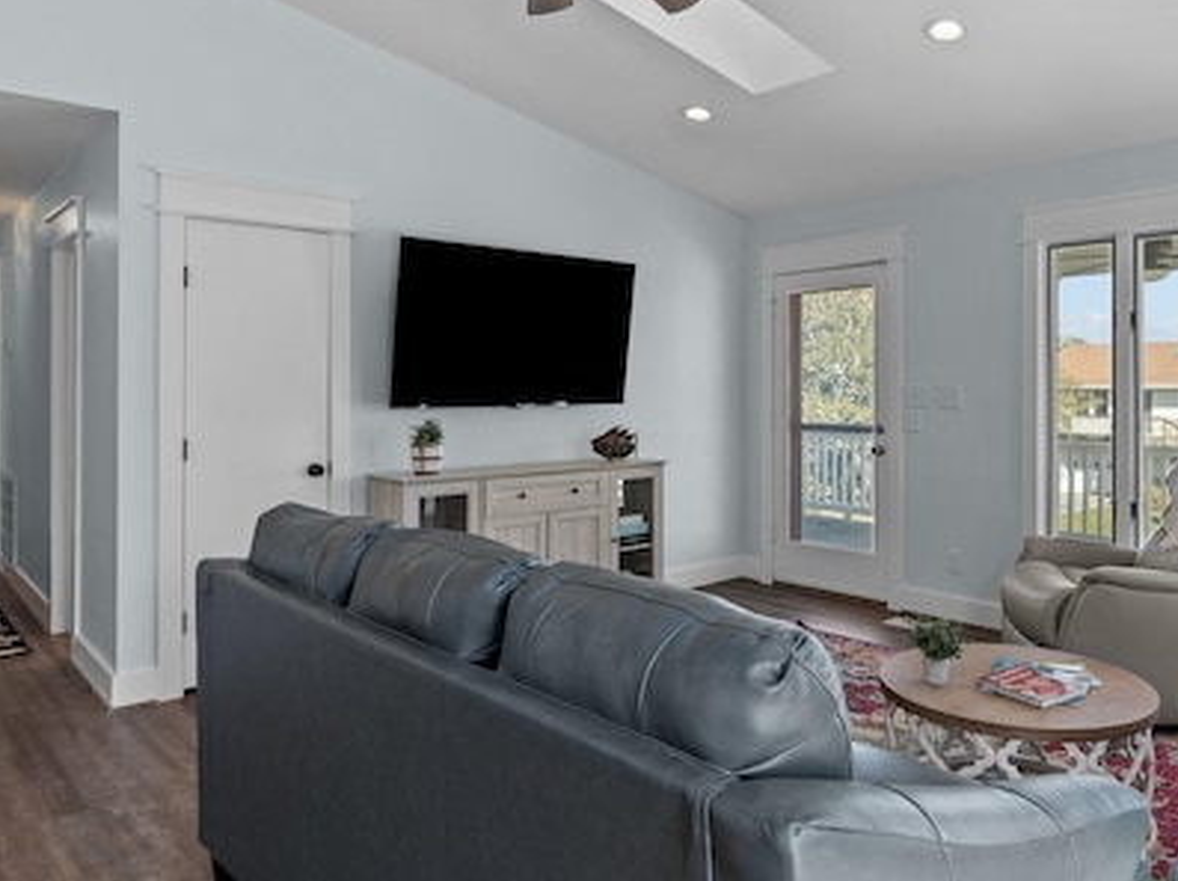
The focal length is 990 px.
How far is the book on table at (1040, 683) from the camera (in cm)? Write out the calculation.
Opposite edges: (982, 678), (1098, 686)
Actual span ≈ 32.3 cm
Apparent span = √((1098 - 982)² + (686 - 678)²) = 116 px
Depth = focal length · actual span / apparent span = 990 · 32.3 / 116 = 275.7 cm
